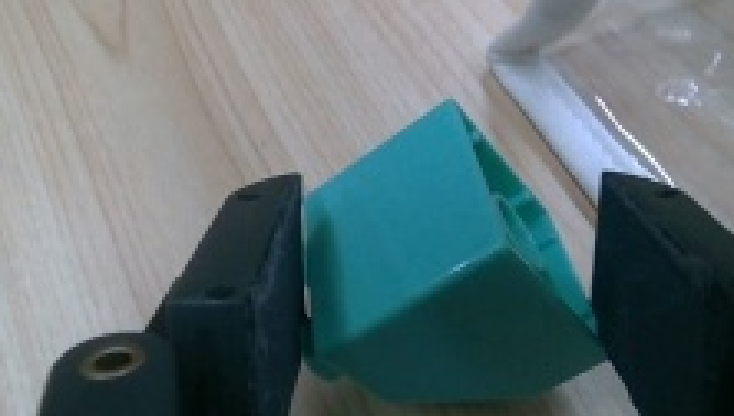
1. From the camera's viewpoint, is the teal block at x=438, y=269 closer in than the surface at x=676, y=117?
Yes.
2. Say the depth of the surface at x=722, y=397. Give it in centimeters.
It's about 6.9 centimeters away.
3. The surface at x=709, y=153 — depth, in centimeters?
It's roughly 13.9 centimeters from the lens.
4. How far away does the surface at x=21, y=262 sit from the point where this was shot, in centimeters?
Estimated at 12.9 centimeters.
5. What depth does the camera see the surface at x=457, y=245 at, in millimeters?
It's roughly 79 millimeters from the lens.
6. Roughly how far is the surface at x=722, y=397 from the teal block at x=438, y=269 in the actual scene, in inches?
Looks like 1.2 inches.
